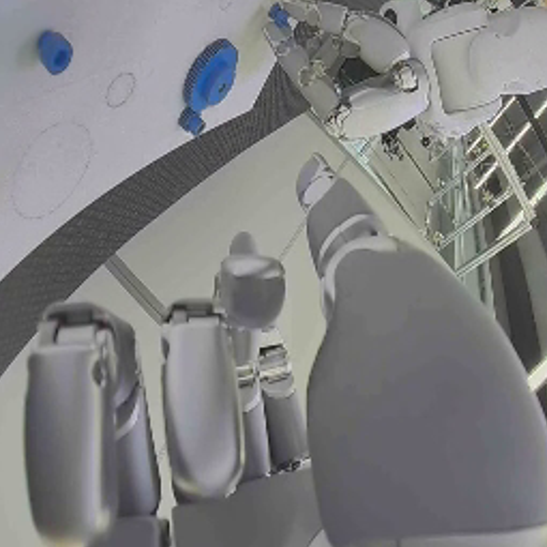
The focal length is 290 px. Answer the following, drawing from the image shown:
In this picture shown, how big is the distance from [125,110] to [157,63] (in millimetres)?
37

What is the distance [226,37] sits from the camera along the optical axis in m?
0.237

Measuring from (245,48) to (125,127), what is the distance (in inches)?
5.72

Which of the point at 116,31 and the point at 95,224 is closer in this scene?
the point at 116,31

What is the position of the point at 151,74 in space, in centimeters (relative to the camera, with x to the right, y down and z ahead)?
(-9.5, -11.9, 19.4)

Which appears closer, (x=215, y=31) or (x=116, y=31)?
(x=116, y=31)

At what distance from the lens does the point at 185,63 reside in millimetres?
219

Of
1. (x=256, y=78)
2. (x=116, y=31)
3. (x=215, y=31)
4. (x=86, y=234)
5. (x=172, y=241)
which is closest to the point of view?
(x=116, y=31)

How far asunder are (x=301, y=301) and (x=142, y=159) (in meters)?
0.846

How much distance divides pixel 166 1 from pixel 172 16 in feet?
0.048

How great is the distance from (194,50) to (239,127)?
23.8 cm

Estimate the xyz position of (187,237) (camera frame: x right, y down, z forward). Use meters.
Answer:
(-0.291, -0.099, 0.973)

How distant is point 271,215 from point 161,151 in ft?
2.692

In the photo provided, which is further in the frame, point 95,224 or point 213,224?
point 213,224

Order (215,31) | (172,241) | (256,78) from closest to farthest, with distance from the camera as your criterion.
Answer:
(215,31) < (256,78) < (172,241)

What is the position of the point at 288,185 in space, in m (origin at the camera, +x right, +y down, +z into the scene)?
(0.055, -0.275, 1.127)

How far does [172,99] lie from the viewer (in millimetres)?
243

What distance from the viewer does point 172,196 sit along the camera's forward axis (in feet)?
1.344

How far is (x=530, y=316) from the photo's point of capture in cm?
189.6

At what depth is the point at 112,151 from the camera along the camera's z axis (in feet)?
0.714

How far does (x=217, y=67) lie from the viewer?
24.5 cm

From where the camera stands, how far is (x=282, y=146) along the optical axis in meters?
1.140

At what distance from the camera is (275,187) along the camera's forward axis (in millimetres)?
1118
